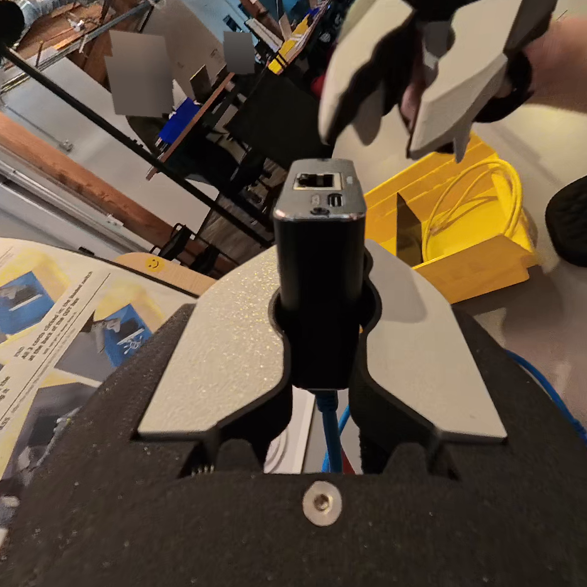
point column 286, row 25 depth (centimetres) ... 388.8
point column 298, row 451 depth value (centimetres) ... 50.3
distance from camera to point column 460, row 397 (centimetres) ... 6.8
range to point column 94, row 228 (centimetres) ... 452.7
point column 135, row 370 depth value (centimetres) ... 7.9
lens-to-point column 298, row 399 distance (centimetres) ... 56.0
